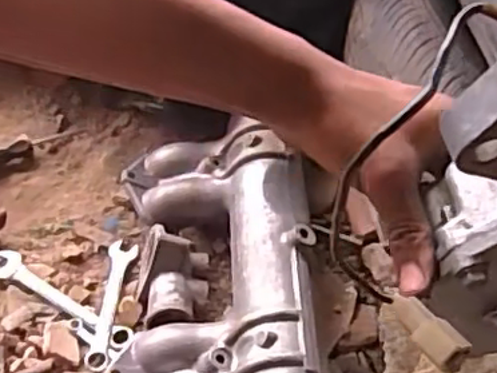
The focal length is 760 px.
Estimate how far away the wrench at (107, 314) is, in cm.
70.1
